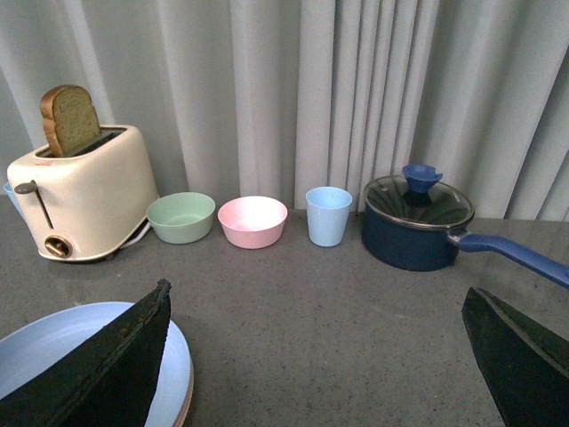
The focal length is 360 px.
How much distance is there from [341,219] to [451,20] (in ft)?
1.135

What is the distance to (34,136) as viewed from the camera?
64.0 cm

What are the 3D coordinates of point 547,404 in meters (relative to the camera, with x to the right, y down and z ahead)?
(0.054, 0.038, 0.072)

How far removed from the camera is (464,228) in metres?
0.515

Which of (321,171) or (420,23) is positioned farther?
(321,171)

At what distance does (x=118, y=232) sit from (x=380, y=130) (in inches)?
18.22

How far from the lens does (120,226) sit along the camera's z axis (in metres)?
0.564

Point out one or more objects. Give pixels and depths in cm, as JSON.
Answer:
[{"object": "plates", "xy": [69, 341], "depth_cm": 40.0}]

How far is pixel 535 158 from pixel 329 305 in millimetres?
462

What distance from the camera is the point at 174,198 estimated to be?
66.2 centimetres

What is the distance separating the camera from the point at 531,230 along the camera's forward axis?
648 mm

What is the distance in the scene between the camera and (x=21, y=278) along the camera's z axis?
0.523m

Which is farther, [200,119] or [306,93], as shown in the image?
[200,119]

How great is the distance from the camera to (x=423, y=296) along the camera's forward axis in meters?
0.494

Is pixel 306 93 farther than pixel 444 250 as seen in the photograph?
Yes

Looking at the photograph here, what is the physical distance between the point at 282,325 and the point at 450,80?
1.545 feet

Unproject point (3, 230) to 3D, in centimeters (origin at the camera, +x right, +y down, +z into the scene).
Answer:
(-50.9, 2.4, 63.3)

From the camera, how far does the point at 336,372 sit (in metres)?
0.384
